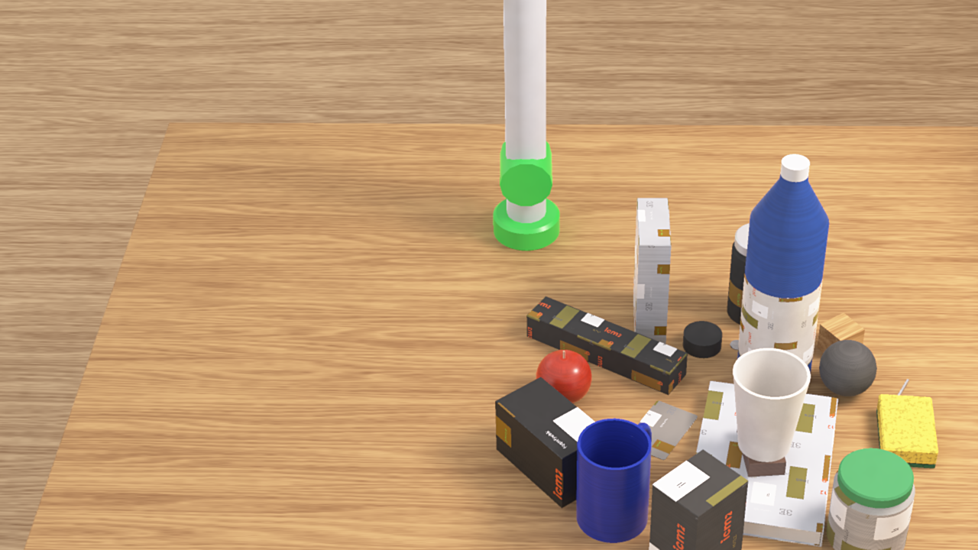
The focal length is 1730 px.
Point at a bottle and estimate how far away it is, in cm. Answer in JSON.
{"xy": [785, 266], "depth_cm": 192.1}
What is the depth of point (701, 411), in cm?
203.3
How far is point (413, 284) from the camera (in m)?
2.23
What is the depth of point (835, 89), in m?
3.95
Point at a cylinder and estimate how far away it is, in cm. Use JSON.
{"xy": [702, 339], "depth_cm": 210.3}
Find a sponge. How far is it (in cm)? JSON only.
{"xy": [908, 428], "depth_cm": 196.3}
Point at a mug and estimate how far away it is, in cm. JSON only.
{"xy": [616, 490], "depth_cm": 182.2}
